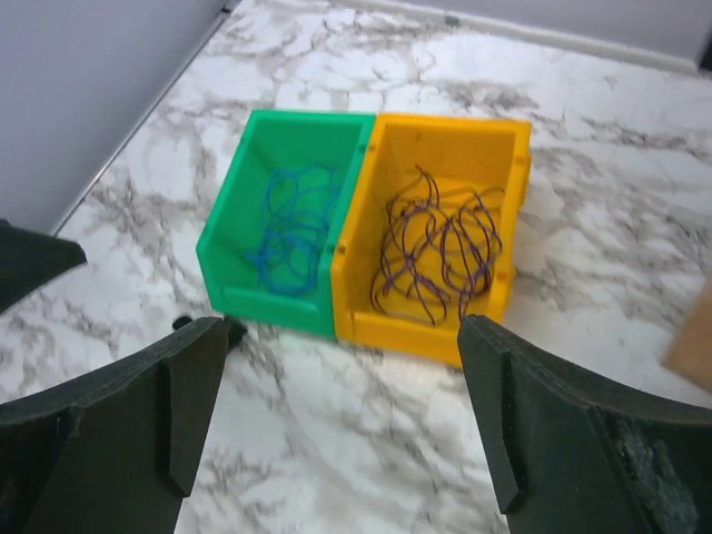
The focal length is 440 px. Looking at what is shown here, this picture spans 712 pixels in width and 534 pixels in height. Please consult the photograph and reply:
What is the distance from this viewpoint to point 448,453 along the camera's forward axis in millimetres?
324

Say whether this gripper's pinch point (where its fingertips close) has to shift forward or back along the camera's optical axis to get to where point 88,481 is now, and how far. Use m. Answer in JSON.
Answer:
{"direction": "back", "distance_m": 0.074}

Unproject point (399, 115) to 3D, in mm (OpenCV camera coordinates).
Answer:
(33, -123, 348)

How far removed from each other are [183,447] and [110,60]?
0.603 m

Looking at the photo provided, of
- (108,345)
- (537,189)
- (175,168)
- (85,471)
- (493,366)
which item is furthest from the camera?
(175,168)

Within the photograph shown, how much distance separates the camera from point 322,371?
373 mm

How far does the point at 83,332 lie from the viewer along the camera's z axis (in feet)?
1.506

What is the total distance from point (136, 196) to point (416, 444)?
41.7 centimetres

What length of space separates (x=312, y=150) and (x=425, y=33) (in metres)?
0.202

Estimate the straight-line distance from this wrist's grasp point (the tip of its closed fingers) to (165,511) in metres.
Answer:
0.072

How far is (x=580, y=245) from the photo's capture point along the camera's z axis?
1.159 ft

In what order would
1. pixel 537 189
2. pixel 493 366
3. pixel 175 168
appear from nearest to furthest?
1. pixel 493 366
2. pixel 537 189
3. pixel 175 168

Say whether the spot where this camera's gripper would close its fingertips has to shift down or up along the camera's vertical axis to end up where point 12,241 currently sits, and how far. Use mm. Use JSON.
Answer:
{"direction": "up", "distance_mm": 32}

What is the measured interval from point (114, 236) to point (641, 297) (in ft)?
1.728

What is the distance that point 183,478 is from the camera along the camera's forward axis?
0.113 meters

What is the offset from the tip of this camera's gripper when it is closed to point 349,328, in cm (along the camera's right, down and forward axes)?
(-0.1, 2.6, 18.7)

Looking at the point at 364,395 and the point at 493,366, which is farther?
the point at 364,395

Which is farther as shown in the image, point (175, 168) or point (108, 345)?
point (175, 168)

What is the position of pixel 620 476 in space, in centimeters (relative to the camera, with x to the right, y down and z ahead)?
(3.6, 2.9, 6.0)

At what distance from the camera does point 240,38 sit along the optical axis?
1.859 ft

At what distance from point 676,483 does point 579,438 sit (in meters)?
0.019

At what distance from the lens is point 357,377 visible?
363 mm

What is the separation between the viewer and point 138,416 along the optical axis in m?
0.092

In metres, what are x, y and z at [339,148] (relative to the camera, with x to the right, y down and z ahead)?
(-0.017, -0.110, 0.398)

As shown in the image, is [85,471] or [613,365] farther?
[613,365]

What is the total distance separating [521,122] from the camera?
31.8 centimetres

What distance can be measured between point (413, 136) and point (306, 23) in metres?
0.296
